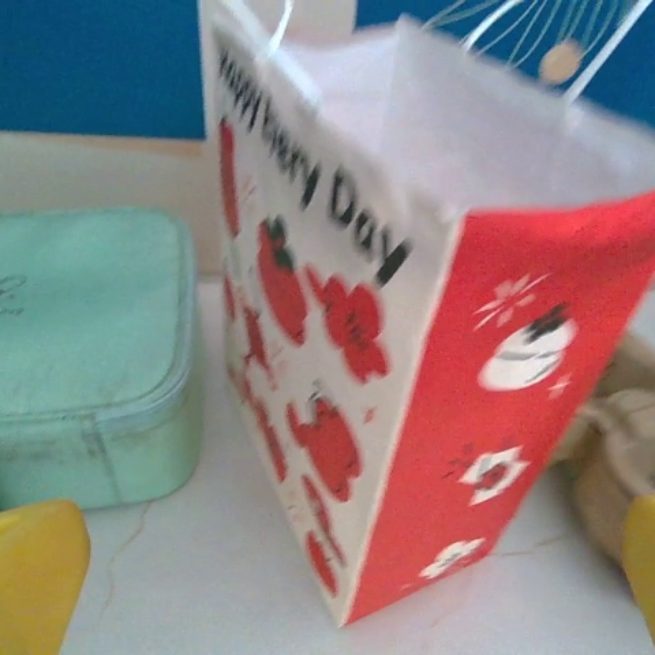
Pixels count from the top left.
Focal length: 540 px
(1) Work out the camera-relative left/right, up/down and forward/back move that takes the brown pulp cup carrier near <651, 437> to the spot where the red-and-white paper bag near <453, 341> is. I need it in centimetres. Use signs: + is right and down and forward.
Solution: -15.2, -6.2, -15.7
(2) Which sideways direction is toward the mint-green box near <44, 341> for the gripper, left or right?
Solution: left
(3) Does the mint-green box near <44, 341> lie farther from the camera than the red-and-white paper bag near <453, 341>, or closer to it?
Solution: farther
